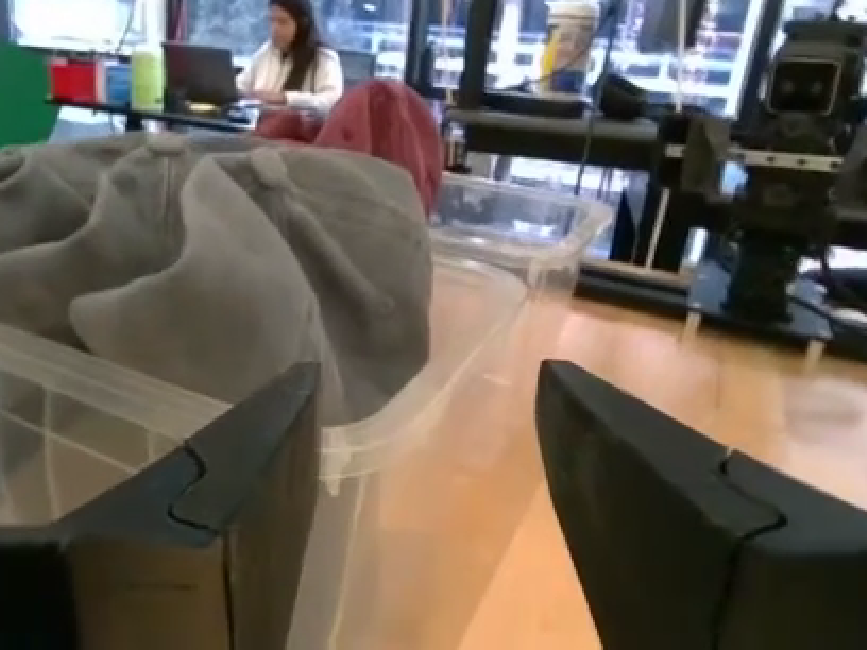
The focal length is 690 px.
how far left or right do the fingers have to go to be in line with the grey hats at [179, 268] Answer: 5.8 cm to the left.
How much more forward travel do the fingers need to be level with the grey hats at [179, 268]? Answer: Around 8.1 cm.
